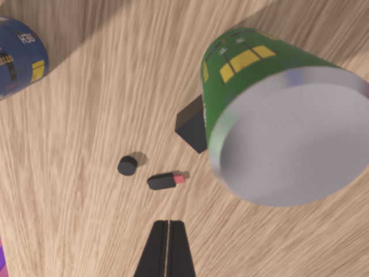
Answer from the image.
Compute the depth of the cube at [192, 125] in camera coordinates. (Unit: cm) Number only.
17.8

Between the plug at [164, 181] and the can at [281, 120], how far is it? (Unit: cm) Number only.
19.3

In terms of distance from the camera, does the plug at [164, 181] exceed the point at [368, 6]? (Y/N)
Y.

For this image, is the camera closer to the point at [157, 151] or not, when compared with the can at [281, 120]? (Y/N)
N.

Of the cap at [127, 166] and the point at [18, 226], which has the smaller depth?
cap at [127, 166]

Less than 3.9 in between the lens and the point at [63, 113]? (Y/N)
N.

